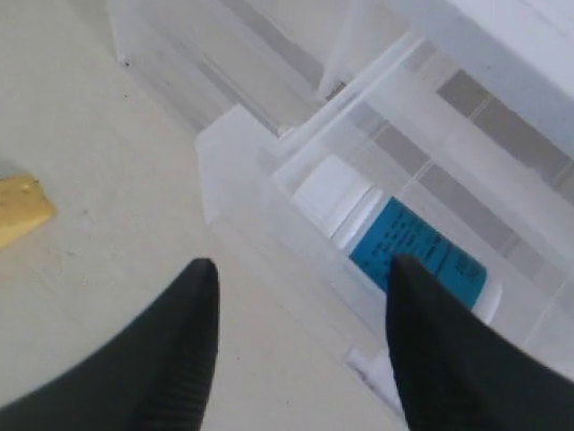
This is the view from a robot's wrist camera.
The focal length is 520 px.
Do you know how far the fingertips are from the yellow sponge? 27.0 centimetres.
